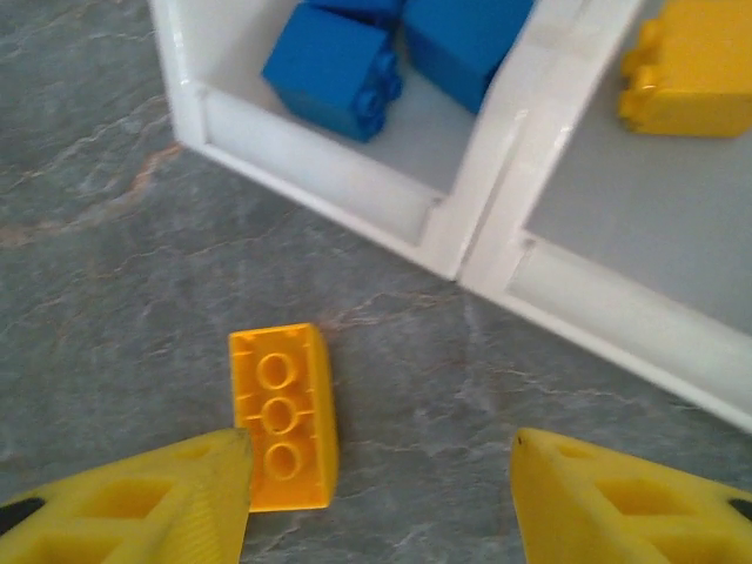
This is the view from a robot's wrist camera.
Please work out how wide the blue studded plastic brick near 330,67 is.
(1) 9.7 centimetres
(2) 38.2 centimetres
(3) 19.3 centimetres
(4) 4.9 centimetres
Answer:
(4)
